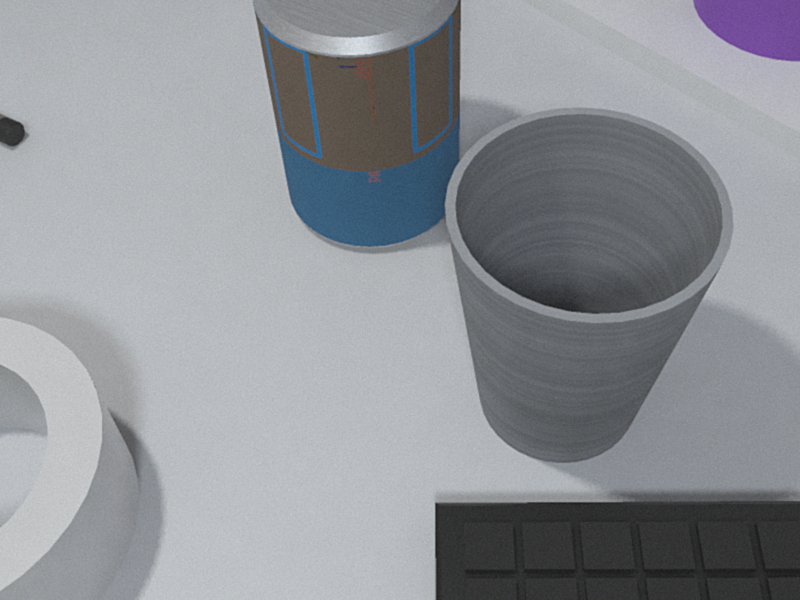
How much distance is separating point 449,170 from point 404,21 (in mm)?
83

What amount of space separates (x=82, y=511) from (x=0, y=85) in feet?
0.88

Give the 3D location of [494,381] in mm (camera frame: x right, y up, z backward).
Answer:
(31, -27, -337)

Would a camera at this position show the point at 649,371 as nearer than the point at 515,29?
Yes

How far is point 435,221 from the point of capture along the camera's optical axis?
16.90 inches

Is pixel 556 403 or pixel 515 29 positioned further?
pixel 515 29

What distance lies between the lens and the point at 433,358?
397 mm

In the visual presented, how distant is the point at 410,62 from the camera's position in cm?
35.3

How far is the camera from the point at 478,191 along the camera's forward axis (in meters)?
0.33

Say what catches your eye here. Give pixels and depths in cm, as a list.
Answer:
- cup (580,250): 36.6 cm

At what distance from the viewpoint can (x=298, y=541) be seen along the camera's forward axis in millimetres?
355

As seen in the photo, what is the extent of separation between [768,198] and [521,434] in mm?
167

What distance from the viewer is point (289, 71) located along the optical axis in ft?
1.18

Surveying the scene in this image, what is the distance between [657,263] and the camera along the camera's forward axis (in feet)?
1.13

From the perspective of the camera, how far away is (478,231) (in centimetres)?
33.6

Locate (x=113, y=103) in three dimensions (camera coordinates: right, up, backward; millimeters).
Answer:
(-136, 93, -490)

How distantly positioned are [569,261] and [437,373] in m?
0.07

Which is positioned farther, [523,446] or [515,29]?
[515,29]
